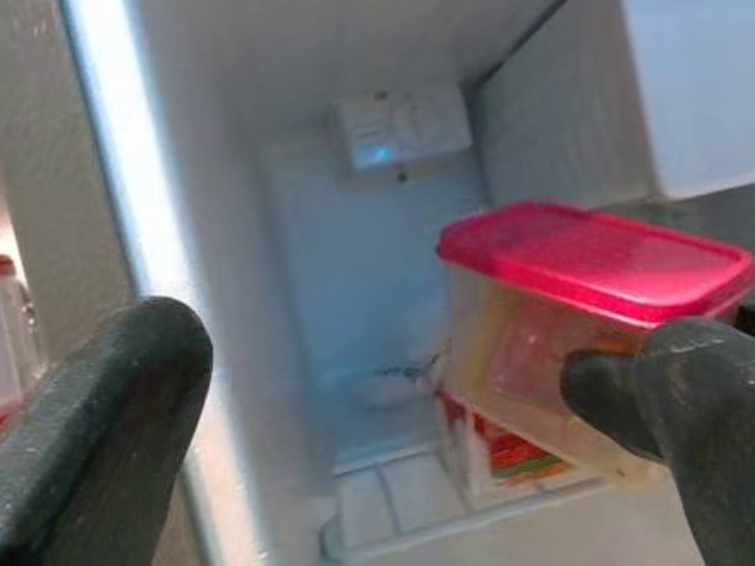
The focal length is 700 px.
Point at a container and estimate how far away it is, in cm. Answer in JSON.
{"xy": [549, 280], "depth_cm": 20.6}
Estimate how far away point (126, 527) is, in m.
0.07
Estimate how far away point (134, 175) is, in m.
0.15
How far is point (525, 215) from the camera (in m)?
0.26
